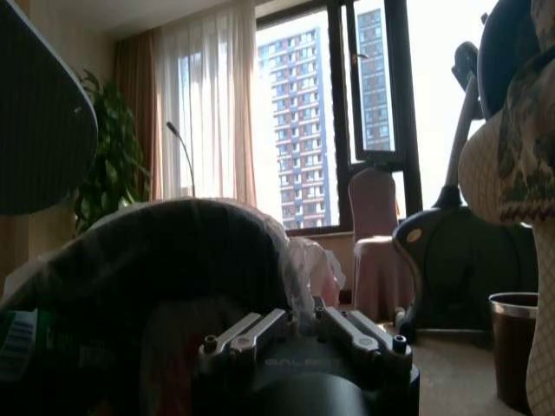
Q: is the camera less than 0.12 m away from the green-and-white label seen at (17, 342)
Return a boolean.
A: False
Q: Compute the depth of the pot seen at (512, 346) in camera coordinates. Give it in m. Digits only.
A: 0.90
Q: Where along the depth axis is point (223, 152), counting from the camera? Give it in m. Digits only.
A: 2.92
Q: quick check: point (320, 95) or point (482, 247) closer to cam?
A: point (482, 247)
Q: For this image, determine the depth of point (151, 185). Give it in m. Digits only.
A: 2.83
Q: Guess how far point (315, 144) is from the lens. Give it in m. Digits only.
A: 2.86
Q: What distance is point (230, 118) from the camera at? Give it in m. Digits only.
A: 2.90
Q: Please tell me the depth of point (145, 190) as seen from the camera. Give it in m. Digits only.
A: 2.72
